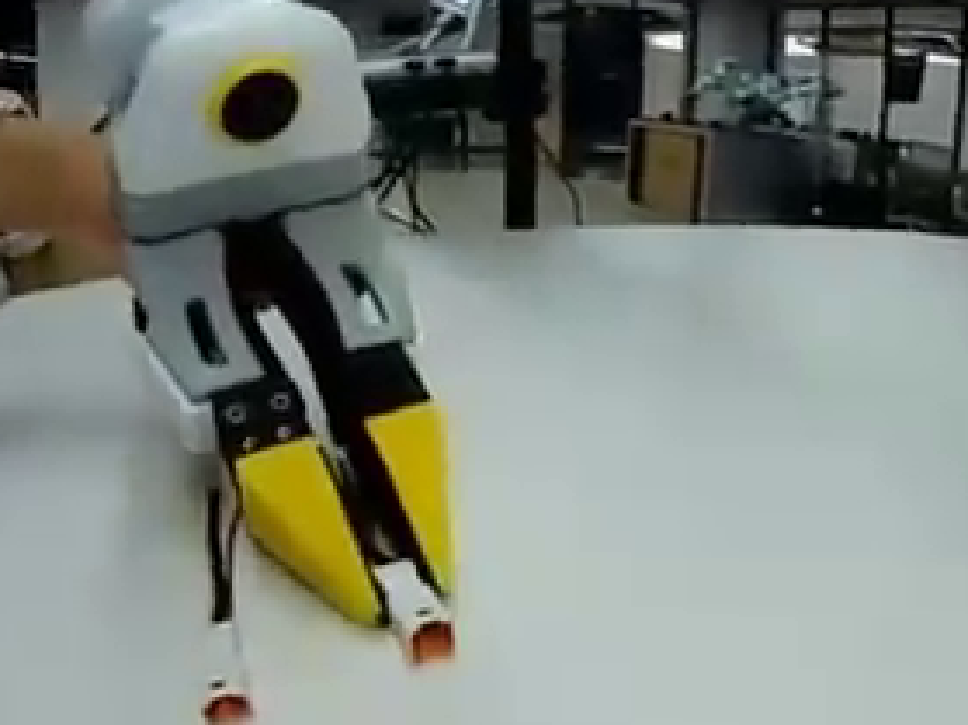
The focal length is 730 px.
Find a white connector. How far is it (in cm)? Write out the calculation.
Pixel: (418, 612)
Opposite edges: (390, 561), (438, 658)
Apparent span = sqrt((438 - 390)^2 + (658 - 561)^2) = 108 px
Physical span ≈ 2.7 cm
Distance = focal length * physical span / apparent span = 730 * 2.7 / 108 = 18.3 cm
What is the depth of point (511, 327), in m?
0.381
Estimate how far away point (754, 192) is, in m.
4.696
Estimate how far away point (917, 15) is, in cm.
431.7
